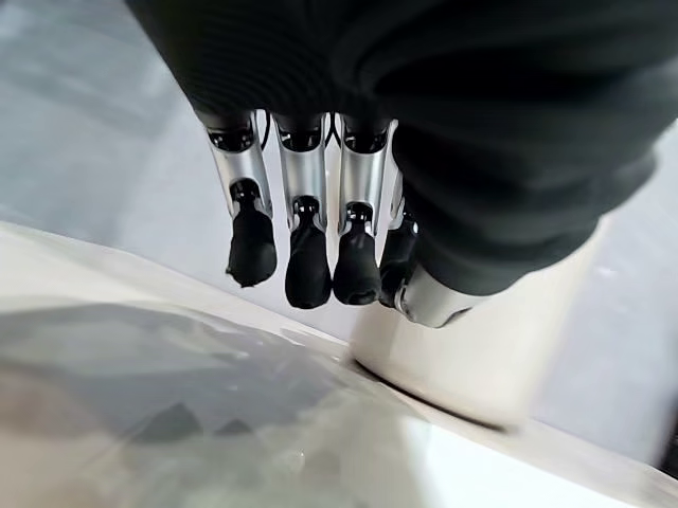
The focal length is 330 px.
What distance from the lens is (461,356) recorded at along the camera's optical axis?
0.133m

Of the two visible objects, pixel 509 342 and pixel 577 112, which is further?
pixel 509 342

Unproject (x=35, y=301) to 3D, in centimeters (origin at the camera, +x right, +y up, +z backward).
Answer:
(-9.1, -0.8, -9.8)

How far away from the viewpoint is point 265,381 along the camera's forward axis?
0.251ft

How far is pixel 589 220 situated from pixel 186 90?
2.73 inches

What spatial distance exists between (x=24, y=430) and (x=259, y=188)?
0.095 metres

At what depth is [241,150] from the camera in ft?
0.363

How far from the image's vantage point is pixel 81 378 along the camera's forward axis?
5.4 cm

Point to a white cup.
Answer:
[476,359]

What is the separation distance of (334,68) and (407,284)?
2.64 inches

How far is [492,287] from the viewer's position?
0.077m

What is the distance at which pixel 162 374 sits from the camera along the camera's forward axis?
6.2 cm

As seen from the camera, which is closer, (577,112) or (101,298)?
(577,112)

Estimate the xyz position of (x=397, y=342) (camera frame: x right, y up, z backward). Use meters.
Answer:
(0.022, -0.029, -0.140)

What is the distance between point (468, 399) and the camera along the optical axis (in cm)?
13.3

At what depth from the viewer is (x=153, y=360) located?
0.216ft

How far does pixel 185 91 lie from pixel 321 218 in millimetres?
70

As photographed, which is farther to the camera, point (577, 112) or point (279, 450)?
point (279, 450)
